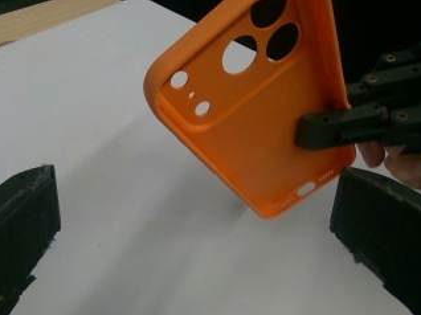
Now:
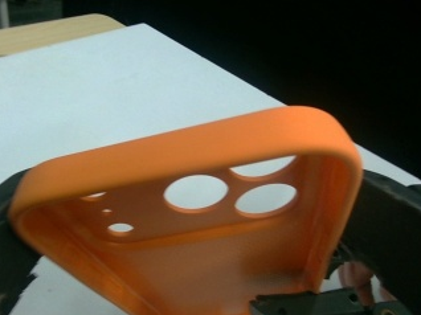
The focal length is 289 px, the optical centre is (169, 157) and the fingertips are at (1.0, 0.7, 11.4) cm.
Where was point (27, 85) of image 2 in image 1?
[41, 68]
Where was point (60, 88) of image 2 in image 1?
[72, 67]
